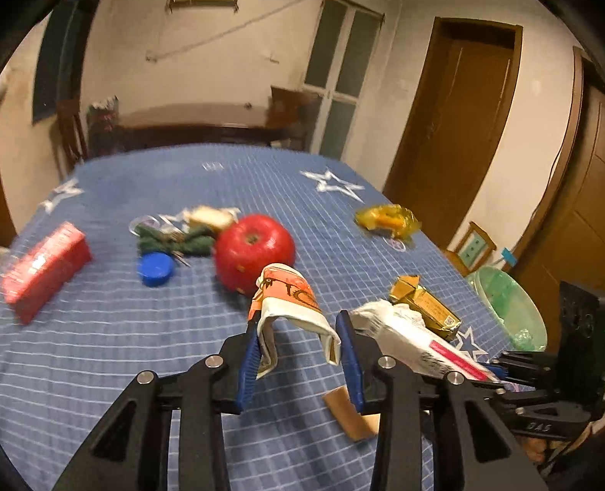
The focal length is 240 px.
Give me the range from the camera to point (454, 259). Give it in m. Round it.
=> Maybe 1.30 metres.
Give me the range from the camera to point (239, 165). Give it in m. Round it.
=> Maybe 0.50 metres.
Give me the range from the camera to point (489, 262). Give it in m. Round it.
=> Maybe 1.13 metres.
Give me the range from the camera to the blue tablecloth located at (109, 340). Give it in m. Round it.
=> Maybe 0.15 metres.
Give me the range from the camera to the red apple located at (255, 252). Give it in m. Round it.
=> Maybe 0.20 metres.
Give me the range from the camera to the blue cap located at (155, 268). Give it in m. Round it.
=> Maybe 0.22 metres.
